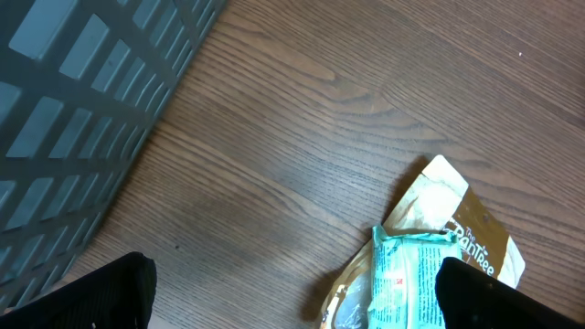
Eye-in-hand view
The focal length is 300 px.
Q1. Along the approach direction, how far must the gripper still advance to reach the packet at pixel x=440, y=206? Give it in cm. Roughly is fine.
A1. 15 cm

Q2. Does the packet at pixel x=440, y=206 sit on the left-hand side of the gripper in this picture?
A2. No

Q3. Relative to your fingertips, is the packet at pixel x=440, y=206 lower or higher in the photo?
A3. Higher

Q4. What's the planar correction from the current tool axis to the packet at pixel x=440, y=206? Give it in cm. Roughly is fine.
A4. 13 cm right, then 8 cm down

